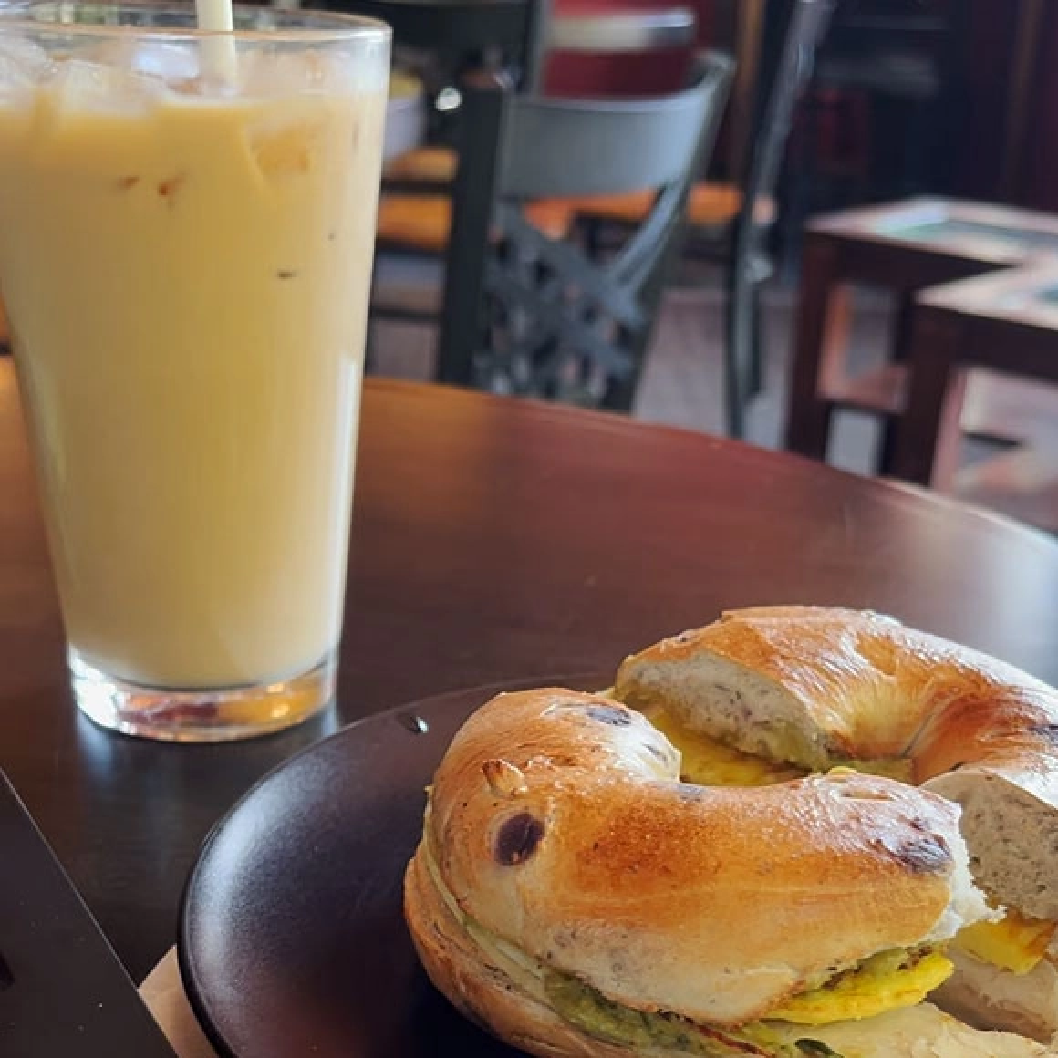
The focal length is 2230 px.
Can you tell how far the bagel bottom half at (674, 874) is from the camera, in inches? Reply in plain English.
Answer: Depth: 13.2 inches.
